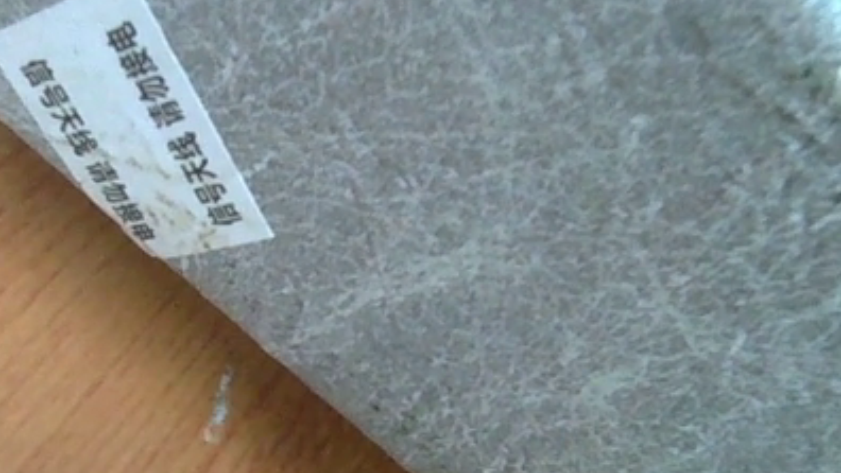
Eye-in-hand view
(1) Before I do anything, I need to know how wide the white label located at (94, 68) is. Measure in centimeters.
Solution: 2.6
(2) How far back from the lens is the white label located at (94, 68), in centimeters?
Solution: 7.3
